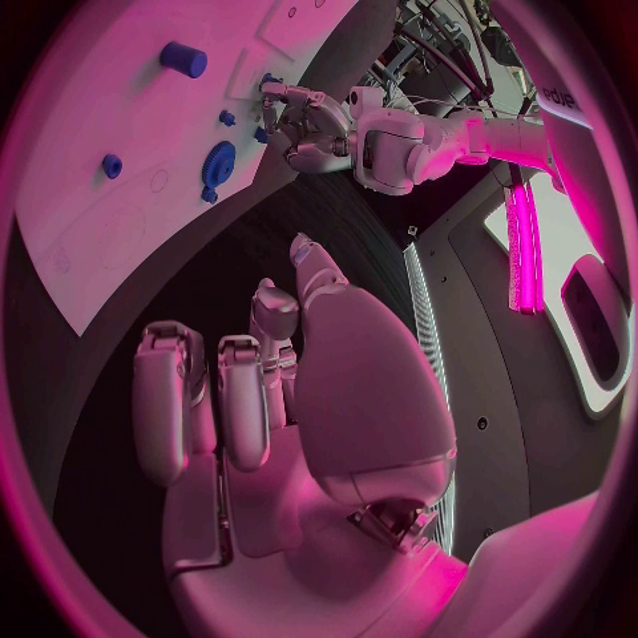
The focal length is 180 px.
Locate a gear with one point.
(218, 162)
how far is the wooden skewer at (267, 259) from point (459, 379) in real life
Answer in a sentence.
The camera can't see the wooden skewer from here.
